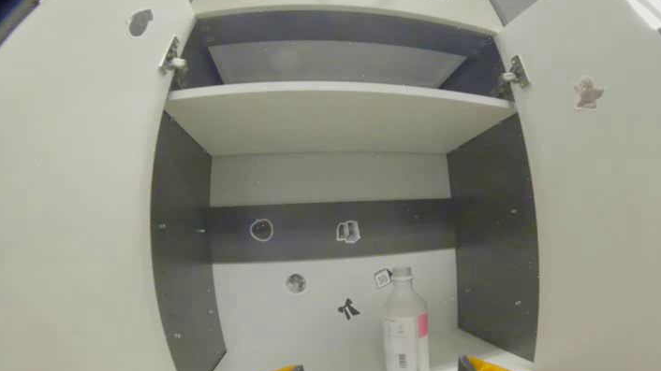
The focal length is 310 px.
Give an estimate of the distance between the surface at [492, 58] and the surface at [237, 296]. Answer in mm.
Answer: It comes to 697 millimeters.
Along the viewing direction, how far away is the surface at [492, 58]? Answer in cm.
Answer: Somewhere near 43.1 centimeters.
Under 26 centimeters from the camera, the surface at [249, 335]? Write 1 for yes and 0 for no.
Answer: 0
